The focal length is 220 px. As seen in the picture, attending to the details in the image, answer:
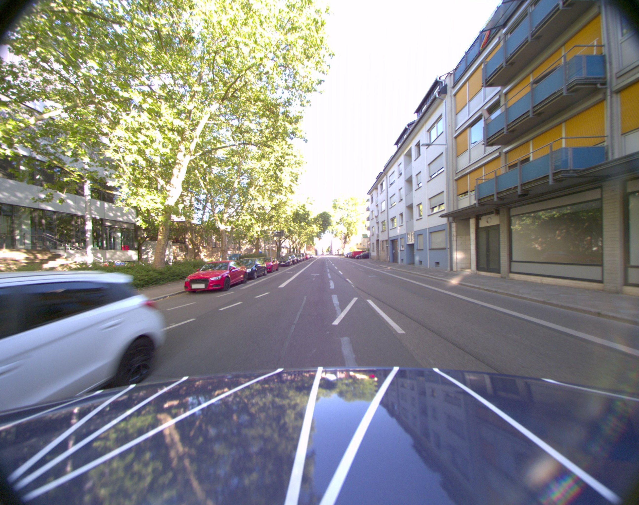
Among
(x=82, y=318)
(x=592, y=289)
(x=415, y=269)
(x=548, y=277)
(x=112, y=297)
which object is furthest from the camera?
(x=415, y=269)

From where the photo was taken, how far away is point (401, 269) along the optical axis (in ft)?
65.2

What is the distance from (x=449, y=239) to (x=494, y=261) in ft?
12.2

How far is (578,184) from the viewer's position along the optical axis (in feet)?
22.8

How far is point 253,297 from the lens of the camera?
9182 millimetres

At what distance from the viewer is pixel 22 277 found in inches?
300

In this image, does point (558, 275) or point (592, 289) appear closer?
point (592, 289)

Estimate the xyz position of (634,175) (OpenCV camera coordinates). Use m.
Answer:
(8.71, -2.20, 6.24)

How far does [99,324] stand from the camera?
8.08ft

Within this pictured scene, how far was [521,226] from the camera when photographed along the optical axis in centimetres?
1051

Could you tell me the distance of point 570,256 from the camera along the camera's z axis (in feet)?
34.5

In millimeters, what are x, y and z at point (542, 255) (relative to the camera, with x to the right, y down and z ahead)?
(10395, 34, 10533)

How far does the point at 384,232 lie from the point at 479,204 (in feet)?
73.2

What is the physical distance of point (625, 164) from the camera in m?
5.74

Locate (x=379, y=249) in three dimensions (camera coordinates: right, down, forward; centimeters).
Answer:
(988, -85, 3778)

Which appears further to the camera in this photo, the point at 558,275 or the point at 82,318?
the point at 558,275

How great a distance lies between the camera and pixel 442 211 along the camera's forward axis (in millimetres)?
16607

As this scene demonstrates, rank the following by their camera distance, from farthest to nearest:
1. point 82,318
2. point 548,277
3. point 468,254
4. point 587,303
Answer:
point 468,254
point 548,277
point 587,303
point 82,318

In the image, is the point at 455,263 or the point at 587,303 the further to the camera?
the point at 455,263

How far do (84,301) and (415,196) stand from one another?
22669 mm

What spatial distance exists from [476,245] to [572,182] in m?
6.29

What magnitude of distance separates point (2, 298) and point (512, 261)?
1446cm

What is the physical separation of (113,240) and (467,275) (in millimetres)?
33402
